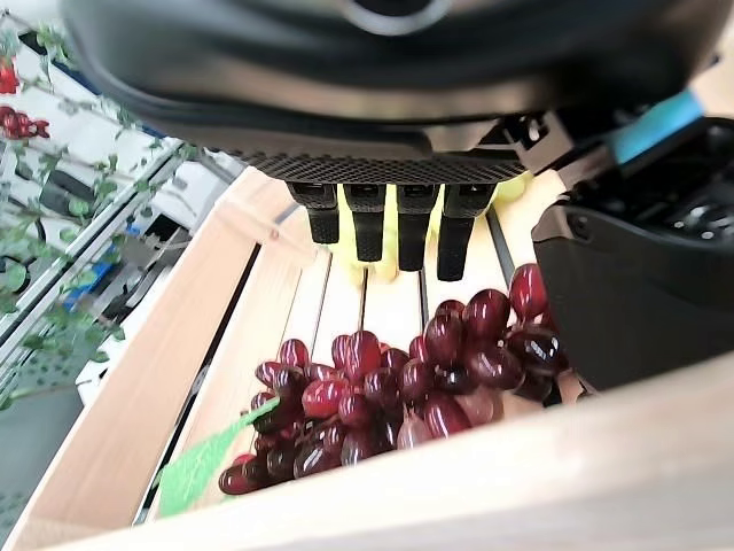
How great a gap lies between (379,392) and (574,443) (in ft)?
0.390

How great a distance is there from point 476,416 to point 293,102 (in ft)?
0.479

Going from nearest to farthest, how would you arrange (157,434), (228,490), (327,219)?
(327,219) → (228,490) → (157,434)

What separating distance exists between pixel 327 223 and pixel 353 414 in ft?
0.309

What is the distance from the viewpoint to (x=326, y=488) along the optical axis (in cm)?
8.0

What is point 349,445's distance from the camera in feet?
0.591

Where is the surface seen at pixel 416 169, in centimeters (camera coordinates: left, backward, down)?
(-0.8, -8.3, -2.8)

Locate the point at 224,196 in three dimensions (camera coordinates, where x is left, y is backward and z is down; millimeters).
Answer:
(186, -400, -104)

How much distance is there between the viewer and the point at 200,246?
0.374 metres

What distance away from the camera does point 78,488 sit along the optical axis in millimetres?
236

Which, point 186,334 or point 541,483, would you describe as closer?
point 541,483

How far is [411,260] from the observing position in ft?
0.503

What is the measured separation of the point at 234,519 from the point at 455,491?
0.210 ft

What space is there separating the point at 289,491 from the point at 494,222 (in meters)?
0.210

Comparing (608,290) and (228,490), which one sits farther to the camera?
(228,490)

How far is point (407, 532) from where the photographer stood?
70 mm

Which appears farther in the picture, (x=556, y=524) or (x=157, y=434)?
(x=157, y=434)

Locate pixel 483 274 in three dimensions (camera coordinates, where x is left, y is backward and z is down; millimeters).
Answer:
(-65, -230, -8)

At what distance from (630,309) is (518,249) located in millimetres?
159

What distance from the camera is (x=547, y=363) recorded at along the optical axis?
152mm

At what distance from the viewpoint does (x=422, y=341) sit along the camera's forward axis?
0.175 meters

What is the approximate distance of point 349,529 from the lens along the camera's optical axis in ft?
0.241

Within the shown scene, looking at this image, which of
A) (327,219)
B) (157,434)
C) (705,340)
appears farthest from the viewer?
(157,434)
